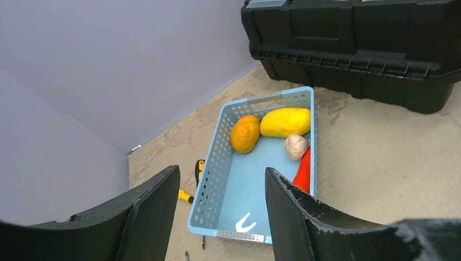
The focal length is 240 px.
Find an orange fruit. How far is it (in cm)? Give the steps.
Location: (245, 133)
Endpoints: (234, 151), (256, 116)
Size in the image = sqrt((256 - 234)^2 + (151 - 116)^2) = 41 px
Physical size: about 9.2 cm
Distance = focal length * physical size / size in the image = 240 * 9.2 / 41 = 53.9 cm
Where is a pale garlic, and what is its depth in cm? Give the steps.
Location: (296, 145)
Endpoints: (289, 156), (301, 136)
Size in the image = sqrt((301 - 289)^2 + (156 - 136)^2) = 23 px
Physical size: about 4.5 cm
Distance = focal length * physical size / size in the image = 240 * 4.5 / 23 = 47.0 cm
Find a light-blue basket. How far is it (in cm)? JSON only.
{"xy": [217, 179], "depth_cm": 49.0}
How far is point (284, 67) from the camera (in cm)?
56.6
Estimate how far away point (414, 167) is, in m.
0.371
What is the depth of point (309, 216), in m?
0.071
